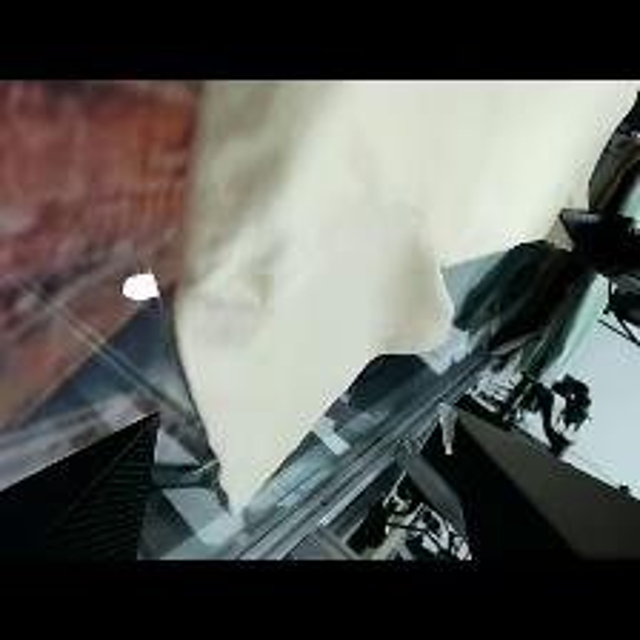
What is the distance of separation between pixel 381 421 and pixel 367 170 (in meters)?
0.35

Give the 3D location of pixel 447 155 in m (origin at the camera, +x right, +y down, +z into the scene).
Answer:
(0.083, -0.098, 0.385)

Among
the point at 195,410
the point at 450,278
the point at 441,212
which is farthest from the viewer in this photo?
the point at 450,278

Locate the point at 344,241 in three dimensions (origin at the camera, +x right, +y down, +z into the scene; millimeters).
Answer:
(23, -45, 348)

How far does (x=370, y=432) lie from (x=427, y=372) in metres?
0.12

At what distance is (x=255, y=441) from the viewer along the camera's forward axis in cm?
40.0

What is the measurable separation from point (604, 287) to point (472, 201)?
606 millimetres

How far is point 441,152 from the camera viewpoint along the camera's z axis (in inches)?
14.85

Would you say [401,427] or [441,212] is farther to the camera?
[401,427]

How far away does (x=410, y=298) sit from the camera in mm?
447

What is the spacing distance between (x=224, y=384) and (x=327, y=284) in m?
0.08

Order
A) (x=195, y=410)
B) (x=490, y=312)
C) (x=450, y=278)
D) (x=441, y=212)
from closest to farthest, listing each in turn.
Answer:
1. (x=195, y=410)
2. (x=441, y=212)
3. (x=450, y=278)
4. (x=490, y=312)

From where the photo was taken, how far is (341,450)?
1.876 ft

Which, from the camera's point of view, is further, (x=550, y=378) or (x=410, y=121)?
(x=550, y=378)

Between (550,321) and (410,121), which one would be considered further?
(550,321)

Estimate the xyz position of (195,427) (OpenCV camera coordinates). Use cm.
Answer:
(-5.0, 4.7, 33.5)

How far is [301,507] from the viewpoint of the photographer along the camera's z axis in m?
0.54

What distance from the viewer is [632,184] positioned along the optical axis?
3.008 ft

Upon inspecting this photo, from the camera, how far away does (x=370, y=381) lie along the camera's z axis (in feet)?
1.77

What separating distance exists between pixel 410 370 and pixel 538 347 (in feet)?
1.46

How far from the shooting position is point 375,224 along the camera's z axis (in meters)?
0.36

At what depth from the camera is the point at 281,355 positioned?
1.198ft
